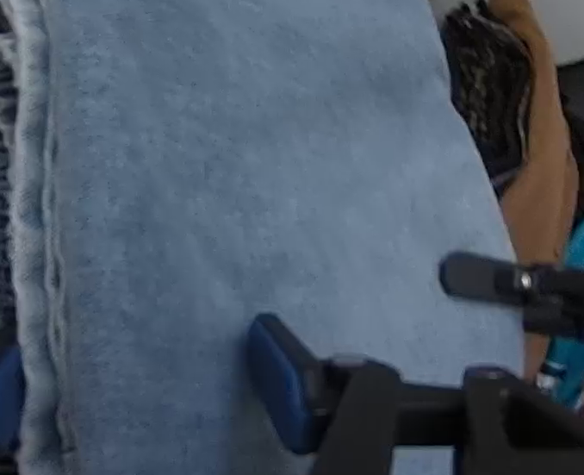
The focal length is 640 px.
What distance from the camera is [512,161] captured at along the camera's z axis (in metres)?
0.504

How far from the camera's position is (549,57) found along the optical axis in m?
0.528

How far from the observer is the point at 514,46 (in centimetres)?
55.8

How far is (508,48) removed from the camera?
0.565 m

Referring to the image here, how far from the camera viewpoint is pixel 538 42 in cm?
53.5

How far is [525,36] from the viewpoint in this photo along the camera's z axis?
1.802 feet

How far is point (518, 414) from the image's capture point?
0.303 ft

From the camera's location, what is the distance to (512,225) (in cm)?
48.5
